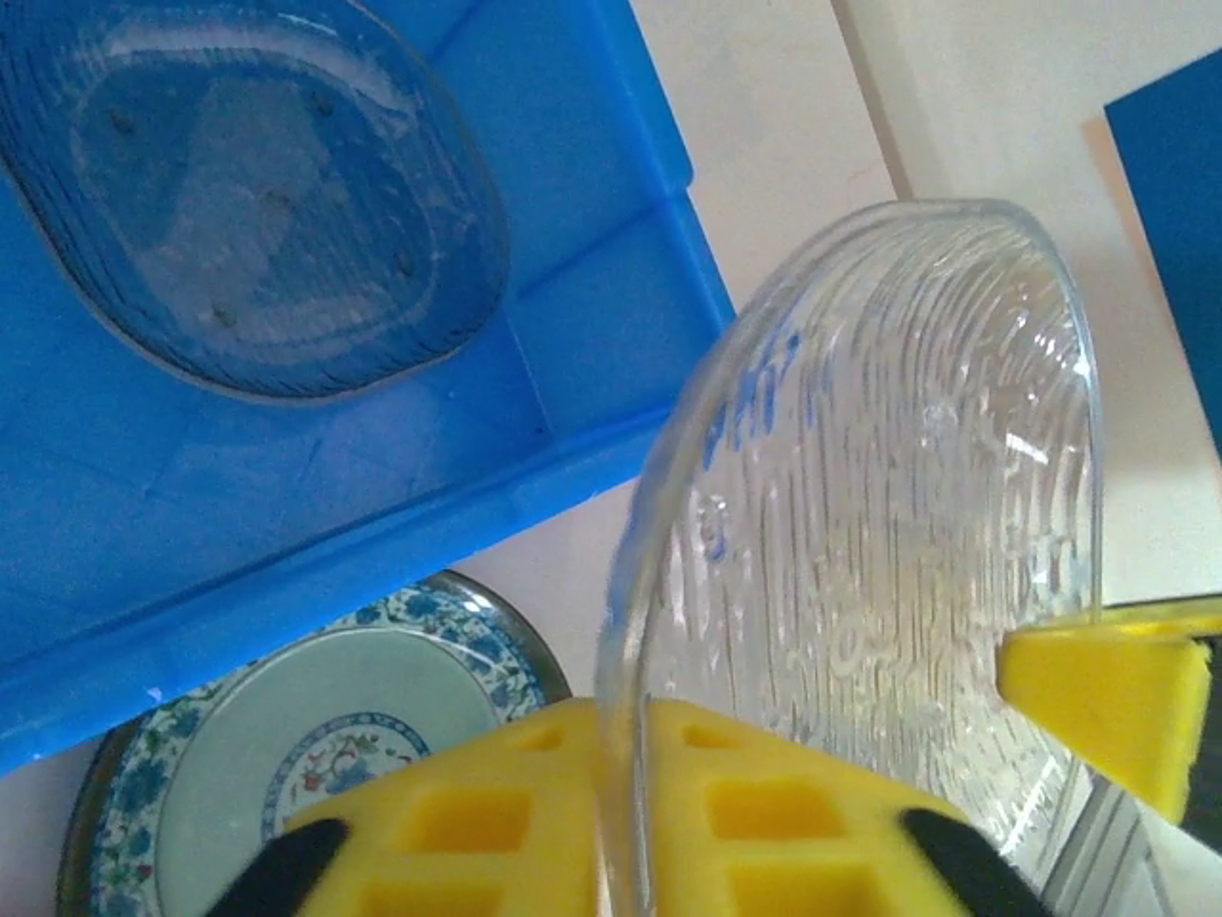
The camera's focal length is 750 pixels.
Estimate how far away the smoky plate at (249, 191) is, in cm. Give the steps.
Actual size ≈ 14.4 cm
Opposite edges: (23, 200), (499, 200)
Size in pixels = 499 - 23 = 476 px
Distance from the camera = focal length × actual size / size in pixels = 750 × 14.4 / 476 = 22.7 cm
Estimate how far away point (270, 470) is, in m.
0.228
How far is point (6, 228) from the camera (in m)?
0.198
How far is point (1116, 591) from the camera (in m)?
0.576
